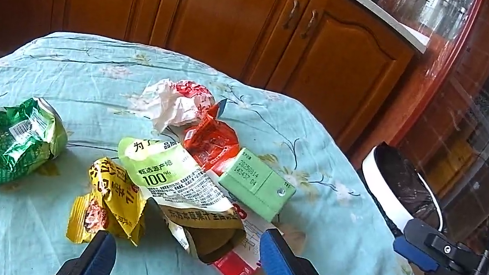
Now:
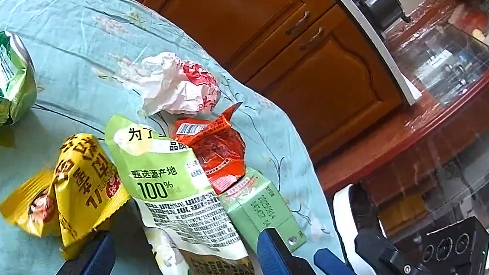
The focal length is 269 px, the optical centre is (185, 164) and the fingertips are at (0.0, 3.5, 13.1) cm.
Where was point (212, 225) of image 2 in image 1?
[202, 191]
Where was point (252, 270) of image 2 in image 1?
[238, 216]
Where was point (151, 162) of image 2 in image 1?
[152, 161]
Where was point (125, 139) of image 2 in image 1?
[133, 151]
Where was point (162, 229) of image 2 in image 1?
[164, 204]
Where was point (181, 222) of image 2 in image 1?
[177, 195]
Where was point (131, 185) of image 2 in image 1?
[138, 179]
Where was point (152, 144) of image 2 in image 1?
[151, 149]
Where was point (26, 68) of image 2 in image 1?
[54, 118]
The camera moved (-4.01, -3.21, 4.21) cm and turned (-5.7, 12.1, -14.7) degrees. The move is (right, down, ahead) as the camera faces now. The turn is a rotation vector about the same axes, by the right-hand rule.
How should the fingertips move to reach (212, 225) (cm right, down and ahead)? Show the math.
Same point in image 1: (202, 191)
Lens distortion: small
With the camera's turn undone = (202, 191) rotated by (5.7, -12.1, 14.7) degrees = (141, 161)
Disparity in x = 141 - 212 = -71 px
Pixels from centre = 141 - 185 = -44 px
Depth = (focal length * move right - pixels from centre * move ahead) / disparity = (269 * (-4.01) - (-44) * 4.21) / (-71) = (-1078.69 - (-185.24)) / (-71) = -893.45 / (-71) = 12.6 cm
Right of the camera = (x - centre x) * depth / focal length = (212 - 185) * 12.6 / 269 = 1.3 cm
Down from the camera = (y - centre y) * depth / focal length = (225 - 164) * 12.6 / 269 = 2.9 cm
Offset = (right, down, depth) - fingertips = (1.3, 2.9, 12.6) - (0.0, 3.5, 13.1) = (1.3, -0.6, -0.5) cm
Between the fingers? yes
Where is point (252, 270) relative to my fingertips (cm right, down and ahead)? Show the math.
Same point in image 1: (238, 216)
Lens distortion: noticeable, but triangulation still works here
With the camera's turn undone = (238, 216) rotated by (5.7, -12.1, 14.7) degrees = (170, 193)
Disparity in x = 170 - 252 = -82 px
Pixels from centre = 170 - 185 = -15 px
Depth = (focal length * move right - pixels from centre * move ahead) / disparity = (269 * (-4.01) - (-15) * 4.21) / (-82) = (-1078.69 - (-63.15)) / (-82) = -1015.54 / (-82) = 12.4 cm
Right of the camera: about 3.3 cm
Down from the camera: about 5.3 cm
Offset = (right, down, depth) - fingertips = (3.3, 5.3, 12.4) - (0.0, 3.5, 13.1) = (3.3, 1.8, -0.7) cm
Between the fingers? maybe
